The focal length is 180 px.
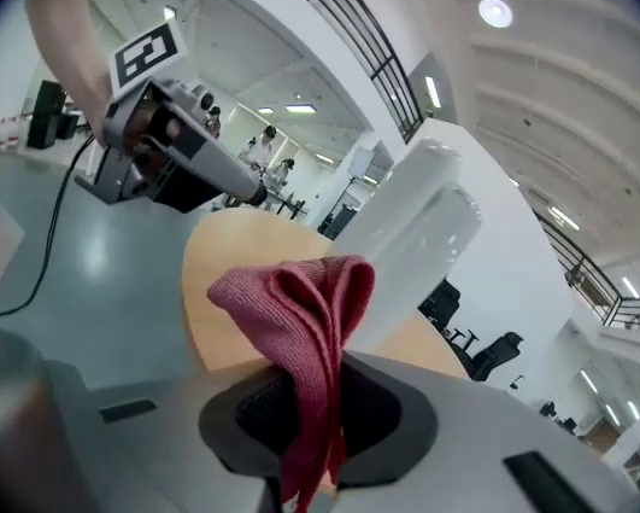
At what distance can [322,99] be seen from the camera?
3.007 metres

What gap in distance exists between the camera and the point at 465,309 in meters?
2.248

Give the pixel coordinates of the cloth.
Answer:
(303, 330)

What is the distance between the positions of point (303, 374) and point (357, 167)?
271.0 centimetres

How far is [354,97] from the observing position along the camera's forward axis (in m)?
2.186

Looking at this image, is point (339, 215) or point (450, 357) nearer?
point (450, 357)

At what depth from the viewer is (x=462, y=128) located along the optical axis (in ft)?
8.392

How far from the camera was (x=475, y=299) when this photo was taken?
86.40 inches

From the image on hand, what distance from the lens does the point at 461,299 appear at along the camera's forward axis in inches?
91.38

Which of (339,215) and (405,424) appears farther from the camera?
(339,215)

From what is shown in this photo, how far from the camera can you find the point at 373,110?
7.989ft

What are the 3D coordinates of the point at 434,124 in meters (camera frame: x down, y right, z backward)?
(-2.706, 2.323, -2.915)

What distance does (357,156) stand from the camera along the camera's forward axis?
2363 mm

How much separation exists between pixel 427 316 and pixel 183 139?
8.835 feet

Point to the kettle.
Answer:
(423, 233)

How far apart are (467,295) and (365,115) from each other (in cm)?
319.9

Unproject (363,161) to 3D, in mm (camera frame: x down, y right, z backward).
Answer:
(-1312, 591, -2318)

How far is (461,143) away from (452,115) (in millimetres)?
2479
